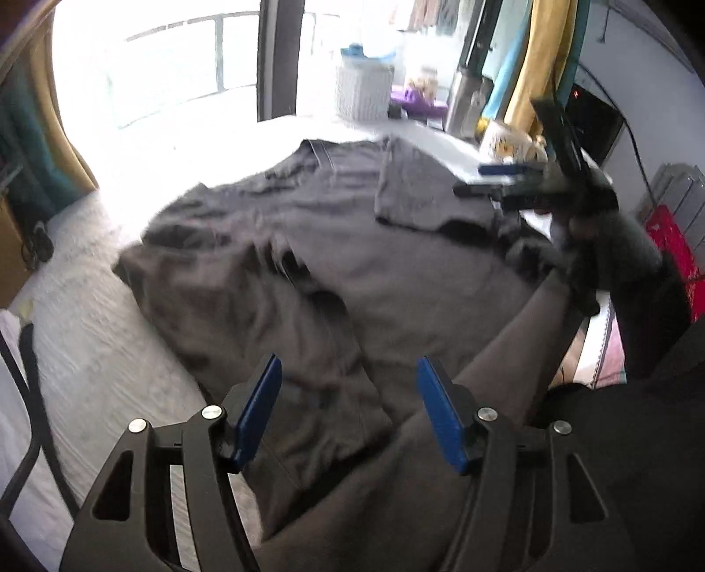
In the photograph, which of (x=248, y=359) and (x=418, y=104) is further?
(x=418, y=104)

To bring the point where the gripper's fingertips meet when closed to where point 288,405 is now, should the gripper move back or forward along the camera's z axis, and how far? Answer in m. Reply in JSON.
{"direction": "forward", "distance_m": 0.029}

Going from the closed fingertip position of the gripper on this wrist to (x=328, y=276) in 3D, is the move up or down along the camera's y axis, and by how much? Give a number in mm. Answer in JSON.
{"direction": "up", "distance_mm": 48}

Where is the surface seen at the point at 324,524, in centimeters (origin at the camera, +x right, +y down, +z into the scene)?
(-1.4, 12.5, 10.6)

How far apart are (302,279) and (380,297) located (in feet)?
0.21

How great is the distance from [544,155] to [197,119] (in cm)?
182.2

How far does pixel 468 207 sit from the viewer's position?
309mm

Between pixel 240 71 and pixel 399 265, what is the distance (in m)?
2.01

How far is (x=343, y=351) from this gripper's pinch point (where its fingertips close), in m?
0.06

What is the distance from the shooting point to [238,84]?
1.37 m

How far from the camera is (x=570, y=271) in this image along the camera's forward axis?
8.76 inches

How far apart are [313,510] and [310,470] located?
0.03 meters

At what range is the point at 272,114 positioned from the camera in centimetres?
47.6

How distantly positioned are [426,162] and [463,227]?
0.14 meters

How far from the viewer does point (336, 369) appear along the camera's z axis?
0.590 feet

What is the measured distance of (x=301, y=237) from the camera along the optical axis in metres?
0.25

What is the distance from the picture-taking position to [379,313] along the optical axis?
8.34 inches

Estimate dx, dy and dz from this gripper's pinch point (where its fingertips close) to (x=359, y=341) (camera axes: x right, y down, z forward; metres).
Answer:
(0.007, 0.001, 0.065)

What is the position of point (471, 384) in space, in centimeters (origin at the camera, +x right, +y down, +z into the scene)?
(8.0, 6.1, 15.9)

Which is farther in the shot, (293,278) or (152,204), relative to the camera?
(152,204)

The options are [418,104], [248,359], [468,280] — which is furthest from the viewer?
[418,104]

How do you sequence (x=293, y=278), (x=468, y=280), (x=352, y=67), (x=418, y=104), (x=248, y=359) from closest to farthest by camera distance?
(x=248, y=359), (x=293, y=278), (x=468, y=280), (x=352, y=67), (x=418, y=104)

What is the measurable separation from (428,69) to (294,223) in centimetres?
55.0

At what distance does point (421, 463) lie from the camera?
129 mm

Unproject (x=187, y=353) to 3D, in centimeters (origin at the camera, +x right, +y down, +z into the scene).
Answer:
(-11.2, 4.2, 16.0)

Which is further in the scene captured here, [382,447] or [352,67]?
[352,67]

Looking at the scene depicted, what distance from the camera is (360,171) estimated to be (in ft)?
1.09
